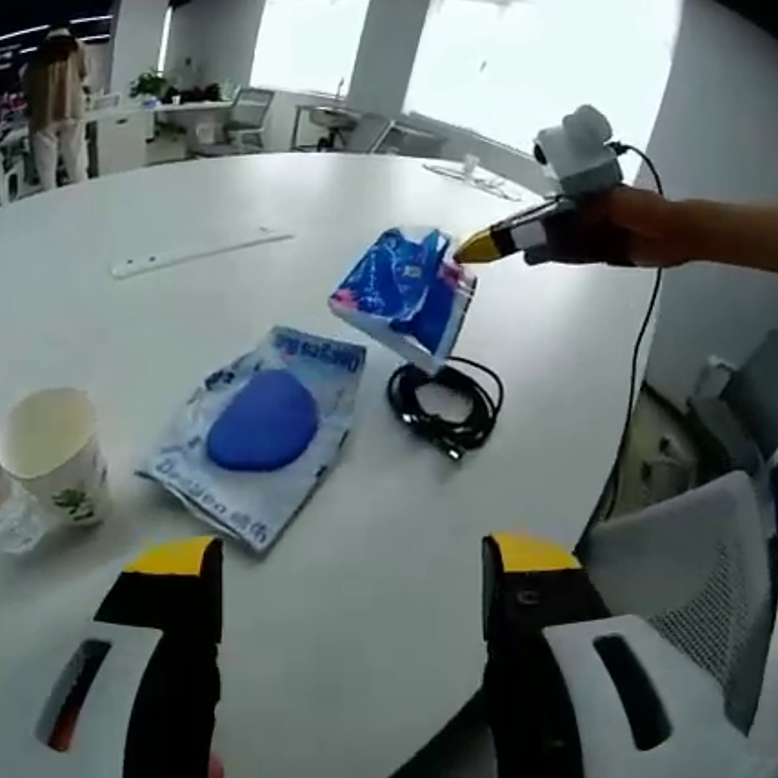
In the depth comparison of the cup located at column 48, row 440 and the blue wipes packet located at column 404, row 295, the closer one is the cup.
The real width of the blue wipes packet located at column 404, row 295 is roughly 10 cm.
